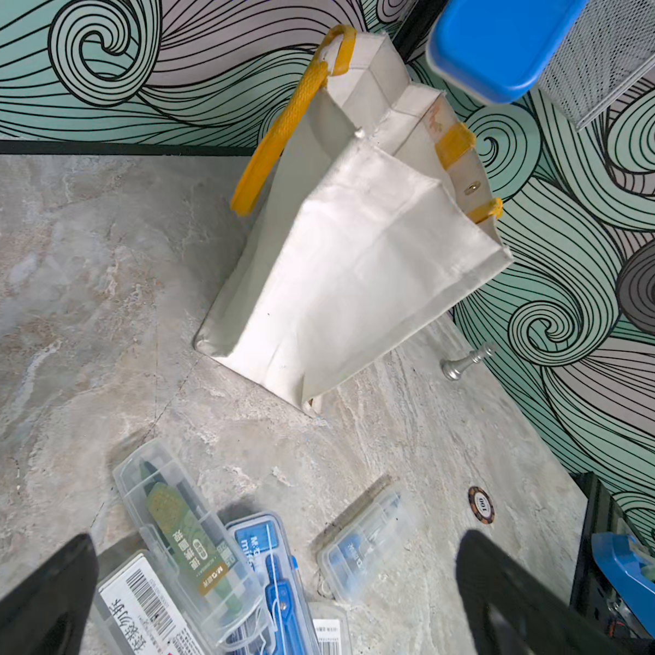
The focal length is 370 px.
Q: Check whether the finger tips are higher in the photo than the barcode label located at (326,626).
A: yes
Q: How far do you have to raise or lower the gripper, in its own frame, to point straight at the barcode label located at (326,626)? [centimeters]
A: 22 centimeters down
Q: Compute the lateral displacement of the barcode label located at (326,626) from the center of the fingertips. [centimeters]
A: 4 centimeters right
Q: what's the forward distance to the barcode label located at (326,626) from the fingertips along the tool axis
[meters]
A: approximately 0.09 meters
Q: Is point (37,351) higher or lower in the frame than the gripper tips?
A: higher
